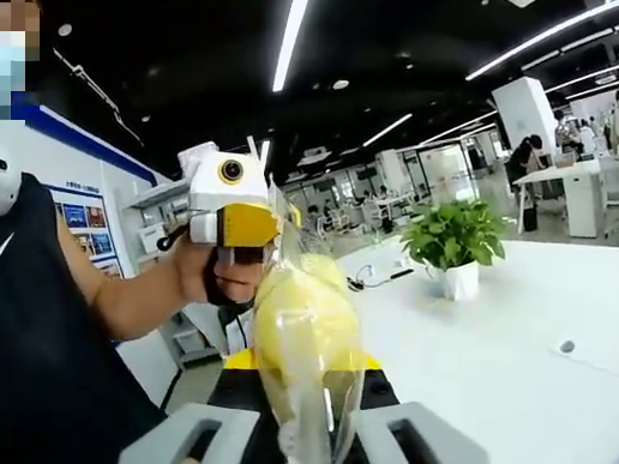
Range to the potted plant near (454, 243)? Around 0.61 m.
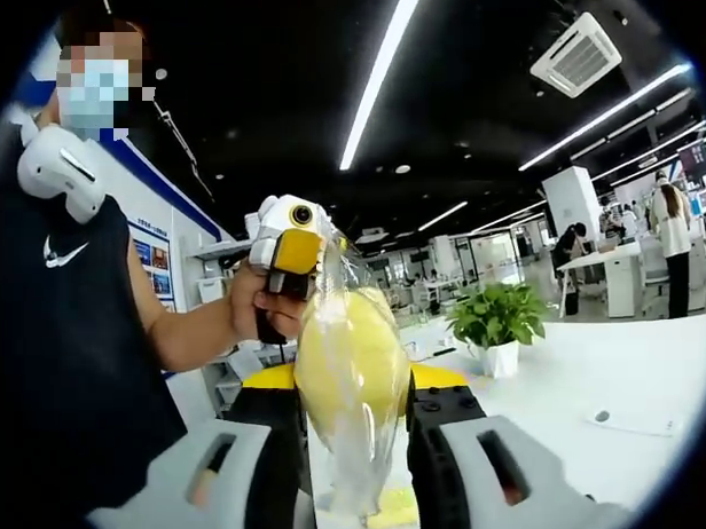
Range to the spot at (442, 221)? Around 5.60 m.
